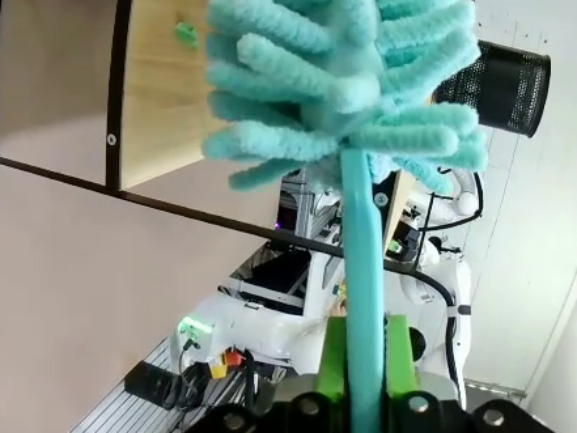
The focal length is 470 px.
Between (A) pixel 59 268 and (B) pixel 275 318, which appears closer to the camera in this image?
(A) pixel 59 268

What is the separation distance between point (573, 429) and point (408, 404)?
3.61 metres

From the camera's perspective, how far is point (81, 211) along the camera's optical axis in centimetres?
50.5

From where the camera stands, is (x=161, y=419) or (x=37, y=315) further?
(x=161, y=419)

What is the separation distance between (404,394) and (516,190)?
366.0cm

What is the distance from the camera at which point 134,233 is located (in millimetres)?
614

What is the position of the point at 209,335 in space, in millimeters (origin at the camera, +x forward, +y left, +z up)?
(1078, 185, -277)

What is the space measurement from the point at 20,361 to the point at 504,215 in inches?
141.60

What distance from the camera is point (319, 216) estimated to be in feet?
7.48

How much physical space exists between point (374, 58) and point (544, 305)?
413.8cm

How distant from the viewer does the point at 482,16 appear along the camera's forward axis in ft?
9.74

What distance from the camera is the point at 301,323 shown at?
1050mm

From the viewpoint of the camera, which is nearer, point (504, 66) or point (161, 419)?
point (504, 66)

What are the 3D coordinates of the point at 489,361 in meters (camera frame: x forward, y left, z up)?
(3.972, -1.845, -1.349)

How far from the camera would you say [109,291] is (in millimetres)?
587

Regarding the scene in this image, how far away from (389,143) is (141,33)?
0.23m

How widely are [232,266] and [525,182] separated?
118.71 inches

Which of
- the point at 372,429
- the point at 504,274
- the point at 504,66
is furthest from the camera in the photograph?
the point at 504,274

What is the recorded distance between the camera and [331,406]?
10.6 cm

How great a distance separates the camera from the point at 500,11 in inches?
113.90

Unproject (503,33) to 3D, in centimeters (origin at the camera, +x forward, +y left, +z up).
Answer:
(294.9, -150.0, 130.6)

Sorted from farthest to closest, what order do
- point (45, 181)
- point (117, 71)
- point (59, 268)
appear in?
1. point (59, 268)
2. point (45, 181)
3. point (117, 71)

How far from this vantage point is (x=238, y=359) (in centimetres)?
124.5
